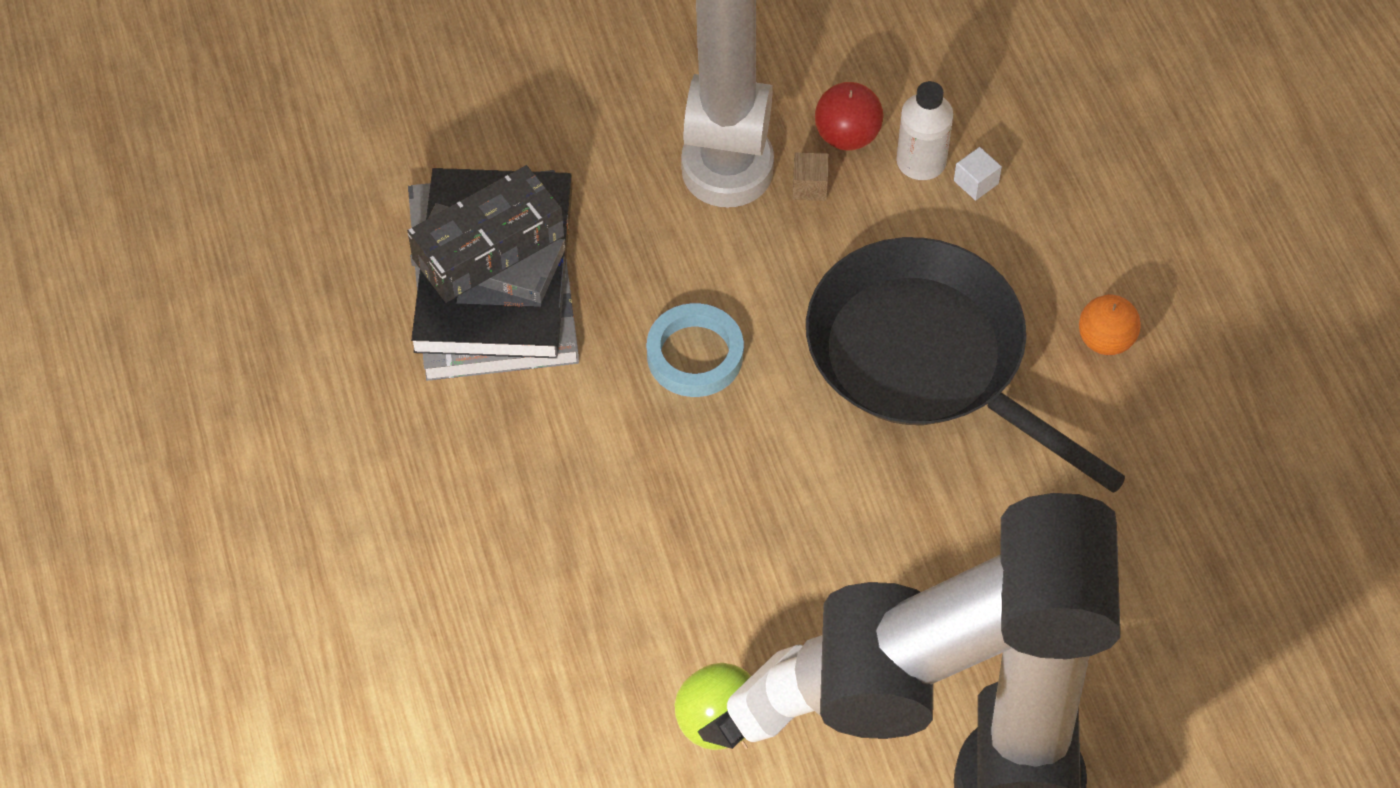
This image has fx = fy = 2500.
[request] distance from the box near 486,233 to the spot at 36,594, in m? Answer in JSON.
[reply] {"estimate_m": 0.60}
[request] What's the depth of the pan near 928,340 in this frame, in m? Answer in JSON.
[reply] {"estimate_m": 2.75}
[request] distance from the spot at 981,375 to the spot at 1297,69, in m? Answer in JSON.
[reply] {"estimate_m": 0.58}
[request] Report the point-to-point distance between the cube near 977,173 and the pan near 928,340. Give it in m. Answer in JSON.
[reply] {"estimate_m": 0.21}
[request] Distance of the box near 486,233 from the lens, in m? Answer in JSON.
[reply] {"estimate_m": 2.67}
[request] From where this photo was taken, how far away is the spot at 1365,8, in m? Answer in JSON.
[reply] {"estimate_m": 3.00}
